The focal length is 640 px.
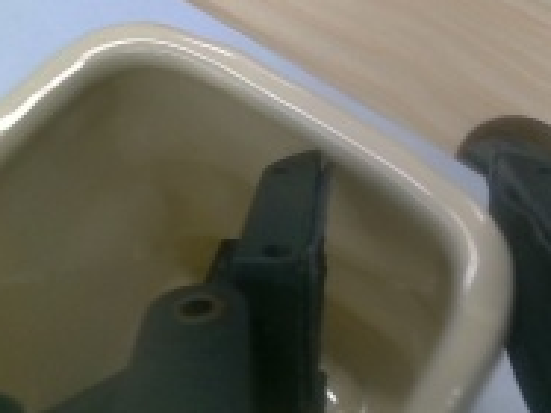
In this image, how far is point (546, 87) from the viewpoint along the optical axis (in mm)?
240

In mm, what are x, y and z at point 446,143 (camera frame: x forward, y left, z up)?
(235, -64, 24)

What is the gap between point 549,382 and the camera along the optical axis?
7.6cm

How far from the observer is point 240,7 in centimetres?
26.7

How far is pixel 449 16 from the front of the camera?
257 millimetres

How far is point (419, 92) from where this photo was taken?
0.800 ft

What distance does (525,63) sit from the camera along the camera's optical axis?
24.5 cm

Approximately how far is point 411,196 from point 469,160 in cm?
14.8

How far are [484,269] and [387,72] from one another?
177mm

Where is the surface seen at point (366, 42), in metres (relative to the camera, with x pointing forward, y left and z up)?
(0.255, -0.037, 0.067)

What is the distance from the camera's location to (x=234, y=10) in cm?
26.7

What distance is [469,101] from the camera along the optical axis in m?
0.24
